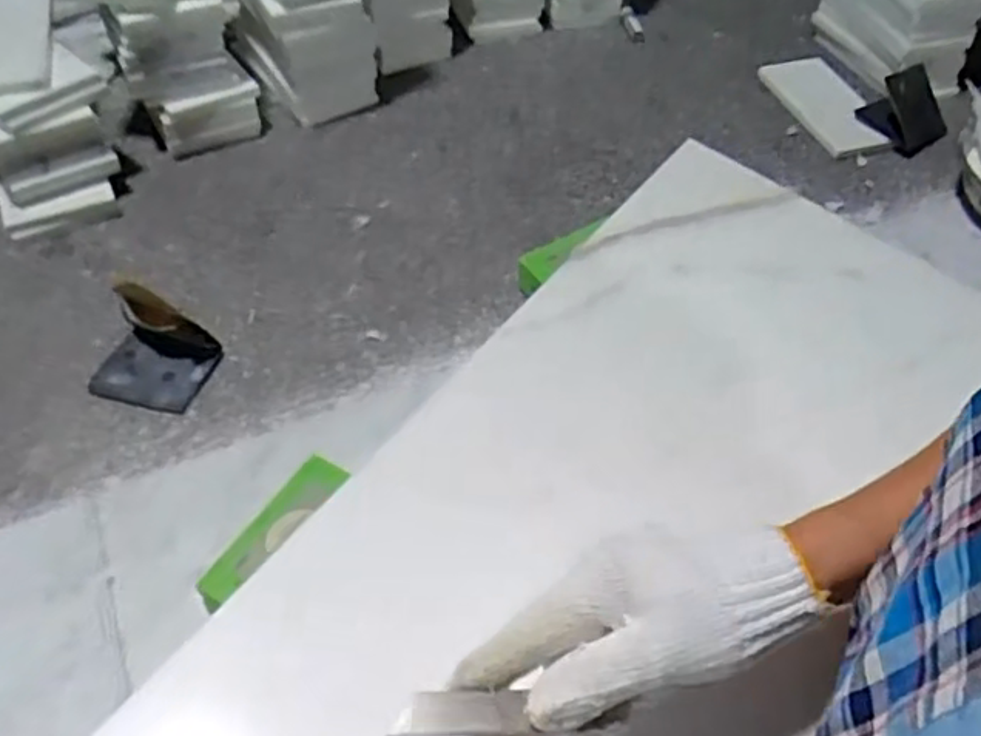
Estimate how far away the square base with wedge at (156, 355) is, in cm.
57.4
